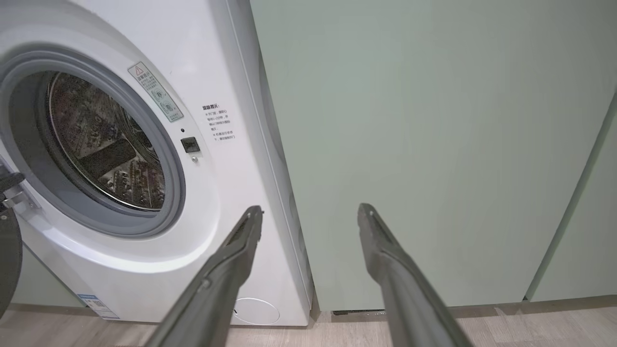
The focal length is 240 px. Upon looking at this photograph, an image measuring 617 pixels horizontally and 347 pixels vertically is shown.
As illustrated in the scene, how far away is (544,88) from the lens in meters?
0.262

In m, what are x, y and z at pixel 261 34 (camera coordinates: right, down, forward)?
(-0.051, -0.152, 0.256)

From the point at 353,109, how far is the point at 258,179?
0.541ft

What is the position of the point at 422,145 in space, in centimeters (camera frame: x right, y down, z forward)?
(15.1, -3.6, 30.6)

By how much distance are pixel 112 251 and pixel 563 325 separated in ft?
3.270

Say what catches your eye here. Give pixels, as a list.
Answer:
- door (7, 270)

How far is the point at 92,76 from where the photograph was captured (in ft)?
0.995

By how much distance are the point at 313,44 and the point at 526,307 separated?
2.388 feet

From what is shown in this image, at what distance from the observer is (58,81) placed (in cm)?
40.6

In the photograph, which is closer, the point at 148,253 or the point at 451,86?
the point at 451,86

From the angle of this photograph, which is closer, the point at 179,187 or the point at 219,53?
the point at 219,53

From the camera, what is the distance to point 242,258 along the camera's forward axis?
0.258 feet

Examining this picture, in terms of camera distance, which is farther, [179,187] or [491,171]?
[179,187]

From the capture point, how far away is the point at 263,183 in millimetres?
349

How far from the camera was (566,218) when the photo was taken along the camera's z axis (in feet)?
1.140

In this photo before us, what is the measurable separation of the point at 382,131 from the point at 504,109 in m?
0.148

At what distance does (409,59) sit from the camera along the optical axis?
0.847 feet

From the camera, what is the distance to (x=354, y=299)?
1.569 feet
